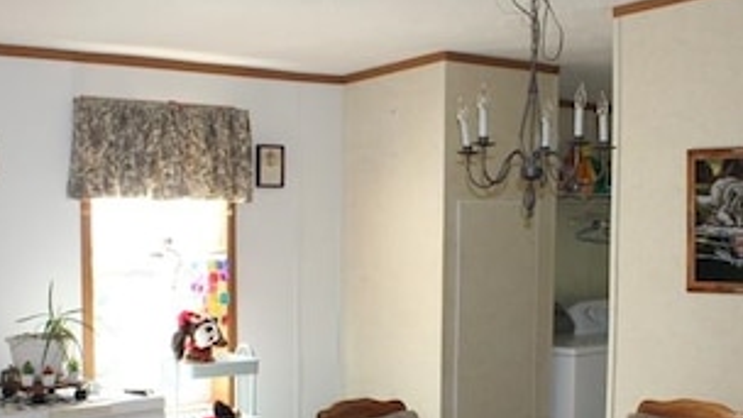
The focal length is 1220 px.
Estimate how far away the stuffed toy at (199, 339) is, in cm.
567.6
